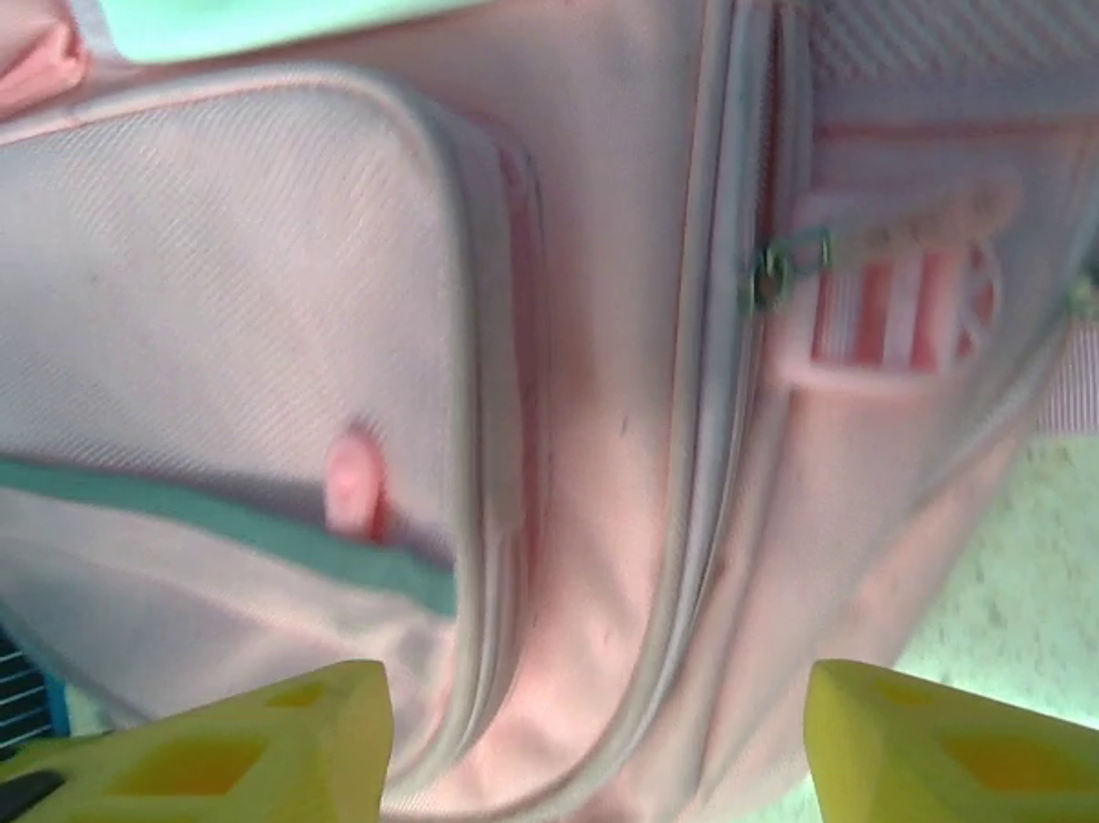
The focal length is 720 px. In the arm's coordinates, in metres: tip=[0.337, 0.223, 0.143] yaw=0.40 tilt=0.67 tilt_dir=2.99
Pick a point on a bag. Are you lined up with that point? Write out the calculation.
Bag: pixel (574, 354)
Spot straight below the gripper: (748, 582)
Error right in the image ≈ -0.029 m
Error up in the image ≈ 0.044 m
Image right, in the arm's axes = (cos(yaw), sin(yaw)) = (cos(0.40), sin(0.40)) = (0.921, 0.389)
Image up, in the arm's axes = (-sin(yaw), cos(yaw)) = (-0.389, 0.921)
Move = error right × image right + error up × image up = -0.029 × (0.921, 0.389) + 0.044 × (-0.389, 0.921) = (-0.044, 0.029) m
New position = tip + move = (0.337, 0.223) + (-0.044, 0.029) = (0.293, 0.252) m
Length of the move = √((-0.044)² + 0.029²) = 0.053 m
Lined up (within 0.02 m)? 0.053 ≥ 0.02, so no
